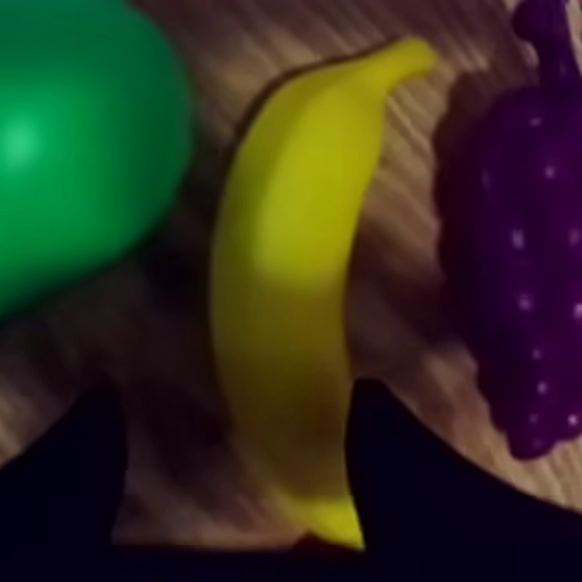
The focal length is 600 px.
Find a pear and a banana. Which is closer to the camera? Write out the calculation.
Pear: pixel (33, 147), depth ≈ 9.6 cm
Banana: pixel (288, 296), depth ≈ 13.1 cm
Comparison: 9.6 < 13.1
Answer: pear
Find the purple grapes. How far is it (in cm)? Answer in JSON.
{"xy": [571, 232], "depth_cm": 12.5}
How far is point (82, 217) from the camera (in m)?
0.107
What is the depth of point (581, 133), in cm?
12.0
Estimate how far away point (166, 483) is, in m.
0.173
